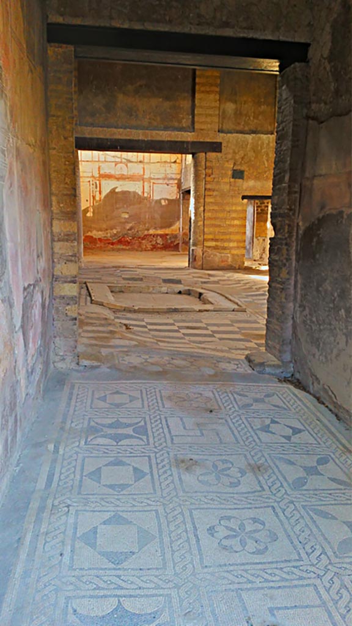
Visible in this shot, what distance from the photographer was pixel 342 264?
315 centimetres

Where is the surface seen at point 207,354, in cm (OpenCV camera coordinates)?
(29, 39, 464)

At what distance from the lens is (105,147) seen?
1108 centimetres

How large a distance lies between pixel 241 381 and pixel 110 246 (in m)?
14.2

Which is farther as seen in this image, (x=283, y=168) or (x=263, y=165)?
(x=263, y=165)

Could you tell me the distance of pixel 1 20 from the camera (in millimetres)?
2088

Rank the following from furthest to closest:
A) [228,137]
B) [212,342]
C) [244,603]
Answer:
[228,137], [212,342], [244,603]

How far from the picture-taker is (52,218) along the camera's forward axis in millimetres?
3775

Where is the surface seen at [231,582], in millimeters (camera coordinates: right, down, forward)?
(193, 942, 1761)

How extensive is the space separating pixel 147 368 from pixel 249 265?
9.76 meters

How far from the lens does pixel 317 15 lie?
3.52 meters

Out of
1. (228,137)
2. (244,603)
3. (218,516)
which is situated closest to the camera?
(244,603)

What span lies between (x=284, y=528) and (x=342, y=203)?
1981mm

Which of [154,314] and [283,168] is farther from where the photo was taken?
[154,314]

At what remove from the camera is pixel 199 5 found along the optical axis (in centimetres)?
348

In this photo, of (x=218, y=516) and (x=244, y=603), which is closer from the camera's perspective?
(x=244, y=603)

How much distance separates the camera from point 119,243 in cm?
1748

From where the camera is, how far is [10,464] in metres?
2.32

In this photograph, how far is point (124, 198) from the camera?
55.9ft

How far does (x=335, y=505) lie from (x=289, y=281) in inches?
82.2

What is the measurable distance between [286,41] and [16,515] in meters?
3.48

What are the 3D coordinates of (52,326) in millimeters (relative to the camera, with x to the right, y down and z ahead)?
(-955, 102, 3902)

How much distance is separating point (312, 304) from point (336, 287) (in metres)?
0.41
